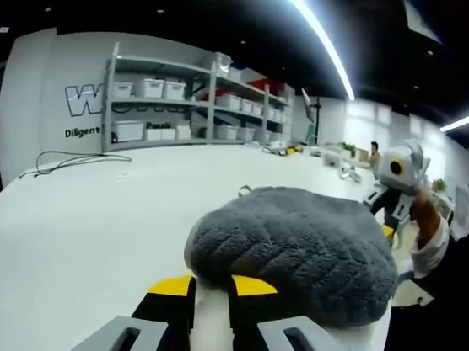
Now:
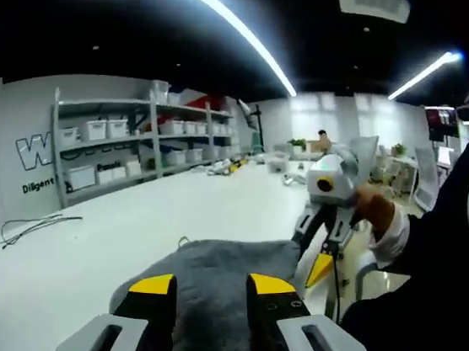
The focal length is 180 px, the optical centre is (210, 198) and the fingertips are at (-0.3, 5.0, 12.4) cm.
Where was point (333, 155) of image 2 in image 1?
[404, 147]
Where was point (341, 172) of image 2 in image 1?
[410, 160]
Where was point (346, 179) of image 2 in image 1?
[413, 169]
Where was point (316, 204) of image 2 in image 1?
[384, 186]
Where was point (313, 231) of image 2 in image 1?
[376, 208]
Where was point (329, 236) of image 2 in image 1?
[390, 215]
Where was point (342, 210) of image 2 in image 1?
[404, 196]
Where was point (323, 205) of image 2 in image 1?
[389, 188]
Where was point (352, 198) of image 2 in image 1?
[414, 188]
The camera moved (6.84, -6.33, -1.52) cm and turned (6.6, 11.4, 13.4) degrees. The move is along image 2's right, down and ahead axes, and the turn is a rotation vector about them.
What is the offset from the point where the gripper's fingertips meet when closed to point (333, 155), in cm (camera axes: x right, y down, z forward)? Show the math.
Same point in image 1: (404, 147)
Lens distortion: too large to triangulate
Depth by eye ~ 21.0 cm
Right of the camera ~ 17.8 cm
Down from the camera ~ -6.2 cm
From the fingertips = (right, down, depth) - fingertips = (17.8, -6.2, 21.0) - (-0.3, 5.0, 12.4) = (18.1, -11.2, 8.6) cm
Is that point where the fingertips would close? no
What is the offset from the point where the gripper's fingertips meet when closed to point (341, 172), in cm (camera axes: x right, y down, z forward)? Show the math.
Same point in image 1: (410, 160)
Lens distortion: too large to triangulate
Depth by eye ~ 18.8 cm
Right of the camera ~ 17.1 cm
Down from the camera ~ -3.4 cm
From the fingertips = (right, down, depth) - fingertips = (17.1, -3.4, 18.8) - (-0.3, 5.0, 12.4) = (17.4, -8.4, 6.4) cm
Is that point where the fingertips would close? no
